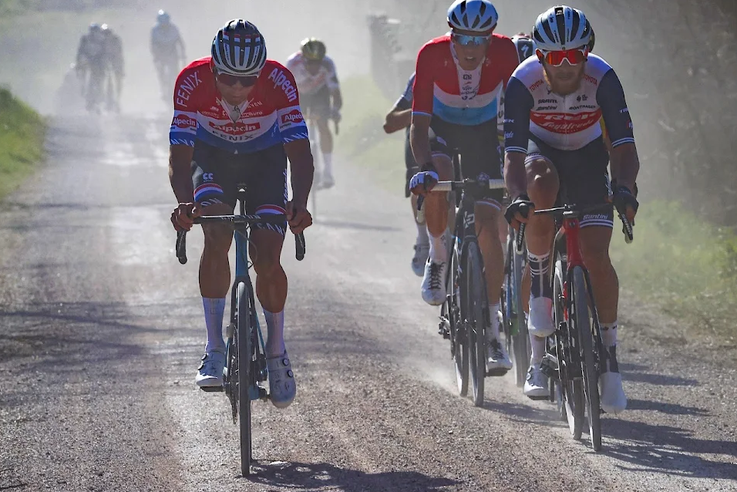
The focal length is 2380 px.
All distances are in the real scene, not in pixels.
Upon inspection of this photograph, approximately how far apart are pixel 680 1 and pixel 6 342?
1039 centimetres

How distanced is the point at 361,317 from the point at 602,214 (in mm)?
8095

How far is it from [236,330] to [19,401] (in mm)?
3359

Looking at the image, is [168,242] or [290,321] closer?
[290,321]

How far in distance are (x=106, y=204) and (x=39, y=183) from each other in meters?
4.89

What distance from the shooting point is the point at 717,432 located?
45.4 ft

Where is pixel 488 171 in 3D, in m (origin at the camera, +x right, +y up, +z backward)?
(0.83, 0.52, -16.49)

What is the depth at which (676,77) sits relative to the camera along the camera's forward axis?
2879 cm

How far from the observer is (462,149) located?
1651cm

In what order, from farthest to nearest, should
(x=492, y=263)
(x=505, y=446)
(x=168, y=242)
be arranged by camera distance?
(x=168, y=242)
(x=492, y=263)
(x=505, y=446)

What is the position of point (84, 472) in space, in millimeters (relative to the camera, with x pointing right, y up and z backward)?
(-1511, -1203, -12674)

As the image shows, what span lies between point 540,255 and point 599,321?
101 cm

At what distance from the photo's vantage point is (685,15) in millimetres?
26898

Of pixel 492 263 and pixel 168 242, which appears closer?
pixel 492 263

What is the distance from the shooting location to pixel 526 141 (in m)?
13.5

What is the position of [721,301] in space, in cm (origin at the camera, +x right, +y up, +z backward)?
(324, -51, -2183)

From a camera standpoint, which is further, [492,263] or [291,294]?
[291,294]

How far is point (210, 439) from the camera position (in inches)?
543

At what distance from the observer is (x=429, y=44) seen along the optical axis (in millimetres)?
16114

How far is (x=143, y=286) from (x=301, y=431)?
32.9ft

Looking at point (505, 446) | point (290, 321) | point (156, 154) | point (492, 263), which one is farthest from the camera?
point (156, 154)

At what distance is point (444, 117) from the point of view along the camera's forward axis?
1655 cm

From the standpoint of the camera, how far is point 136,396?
15.9 metres
